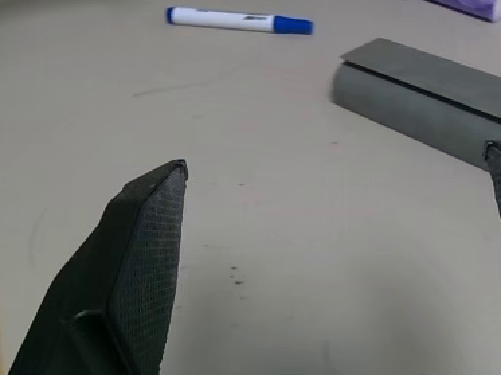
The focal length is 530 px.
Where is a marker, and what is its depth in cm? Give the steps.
Pixel: (273, 23)
Endpoints: (166, 15), (312, 27)
Apparent size = sqrt((312 - 166)**2 + (27 - 15)**2) = 146 px
Real size ~ 12.9 cm
Depth = focal length * real size / apparent size = 530 * 12.9 / 146 = 46.8 cm
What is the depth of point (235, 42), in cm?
43.1
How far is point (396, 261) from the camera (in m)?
0.238
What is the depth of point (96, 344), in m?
0.083
